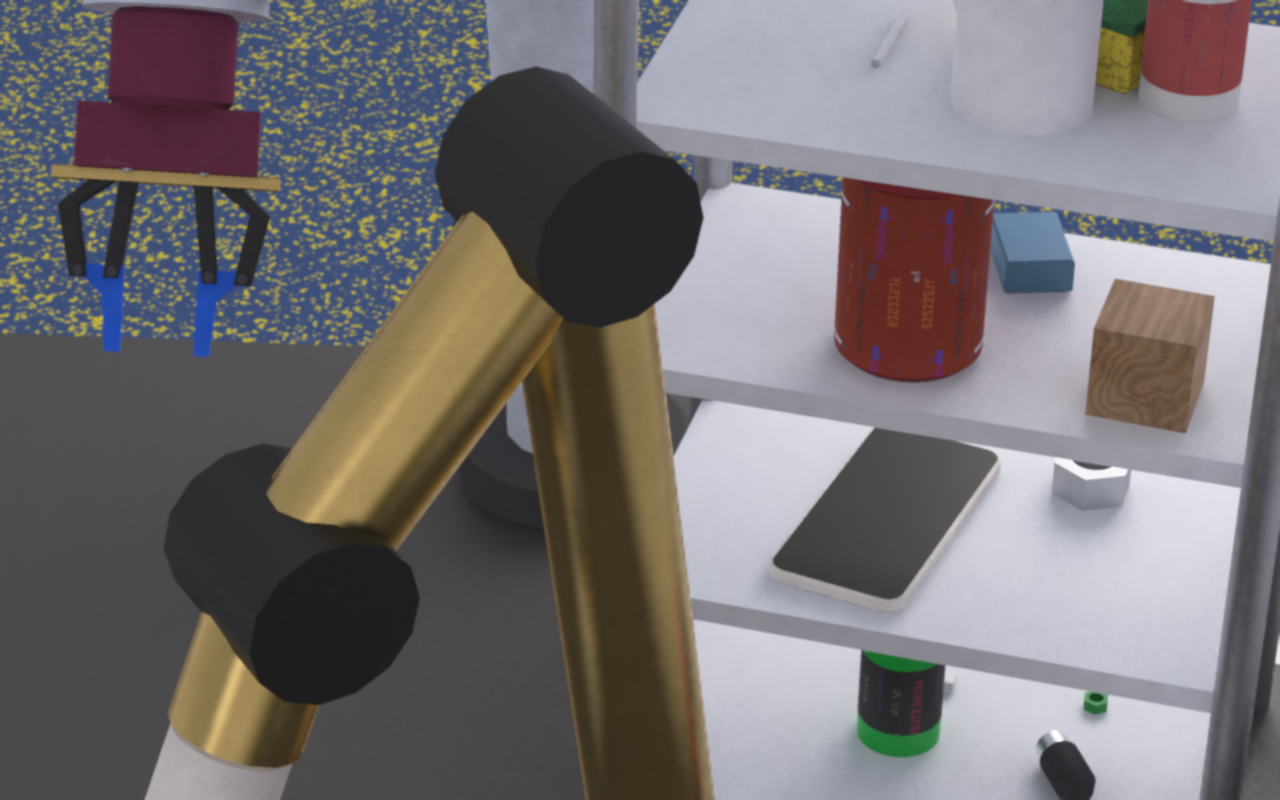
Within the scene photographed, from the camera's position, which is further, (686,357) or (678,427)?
(678,427)

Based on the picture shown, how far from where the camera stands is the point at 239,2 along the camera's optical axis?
148.9 cm

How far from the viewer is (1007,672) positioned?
66.80 inches

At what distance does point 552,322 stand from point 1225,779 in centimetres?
58.3

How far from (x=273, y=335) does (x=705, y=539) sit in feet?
6.983

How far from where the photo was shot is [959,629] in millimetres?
1708

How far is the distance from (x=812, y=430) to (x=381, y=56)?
2654 mm

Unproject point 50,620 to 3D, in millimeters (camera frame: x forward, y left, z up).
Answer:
(1953, 342, -128)

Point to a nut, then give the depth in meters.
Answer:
[1095, 702], 1.869 meters

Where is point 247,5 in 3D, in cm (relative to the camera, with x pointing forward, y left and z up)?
(149.2, 17.4, 17.5)

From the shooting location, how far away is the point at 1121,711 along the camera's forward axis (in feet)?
6.146

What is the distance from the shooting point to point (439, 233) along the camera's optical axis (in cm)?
404.8

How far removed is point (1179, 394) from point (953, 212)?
0.456ft

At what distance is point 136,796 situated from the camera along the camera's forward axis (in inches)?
71.66

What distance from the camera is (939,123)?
62.64 inches

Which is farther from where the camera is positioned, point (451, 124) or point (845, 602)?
point (845, 602)

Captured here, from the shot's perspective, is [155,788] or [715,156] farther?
[715,156]

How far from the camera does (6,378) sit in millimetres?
2171
